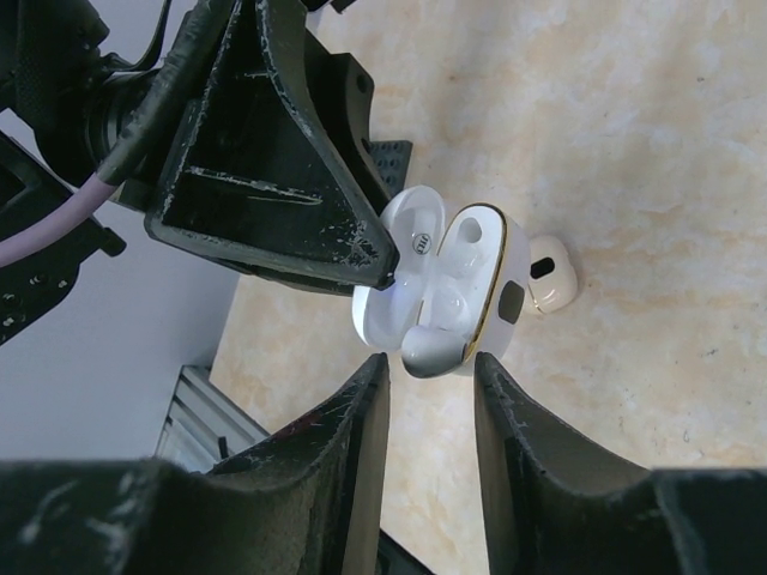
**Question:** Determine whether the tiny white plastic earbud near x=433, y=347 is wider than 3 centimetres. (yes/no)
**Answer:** no

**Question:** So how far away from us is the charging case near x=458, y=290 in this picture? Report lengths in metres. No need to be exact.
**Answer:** 0.16 metres

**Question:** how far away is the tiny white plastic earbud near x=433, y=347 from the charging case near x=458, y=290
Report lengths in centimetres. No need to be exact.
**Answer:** 2 centimetres

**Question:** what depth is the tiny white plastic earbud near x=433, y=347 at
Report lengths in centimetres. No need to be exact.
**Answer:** 15 centimetres

